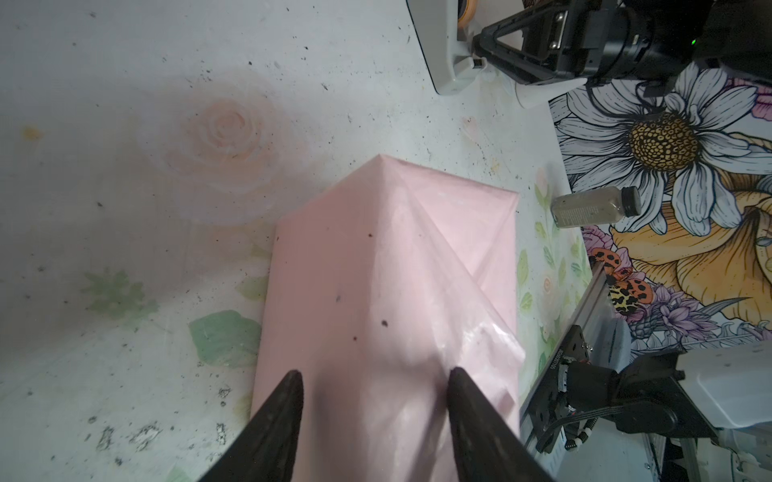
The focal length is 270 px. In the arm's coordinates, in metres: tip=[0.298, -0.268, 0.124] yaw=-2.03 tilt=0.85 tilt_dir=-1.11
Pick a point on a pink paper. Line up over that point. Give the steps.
Pink paper: pixel (390, 305)
Spot straight below the gripper: (374, 388)
Offset right in the image ≈ -0.006 m (measured in the arm's xy plane; from this camera angle, the point appears right of the landing spot)
Offset up in the image ≈ 0.027 m
Image right, in the arm's axes = (cos(yaw), sin(yaw)) = (cos(-2.03), sin(-2.03)) = (-0.443, -0.896)
Image up, in the arm's axes = (-sin(yaw), cos(yaw)) = (0.896, -0.443)
Move = offset right × image right + offset up × image up = -0.006 × (-0.443, -0.896) + 0.027 × (0.896, -0.443) = (0.027, -0.007) m
Goal = tip + move = (0.298, -0.268) + (0.027, -0.007) = (0.325, -0.275) m
Length of the move = √(0.027² + (-0.007)²) = 0.028 m
Lined up to begin with (within 0.02 m)? 0.028 ≥ 0.02, so no
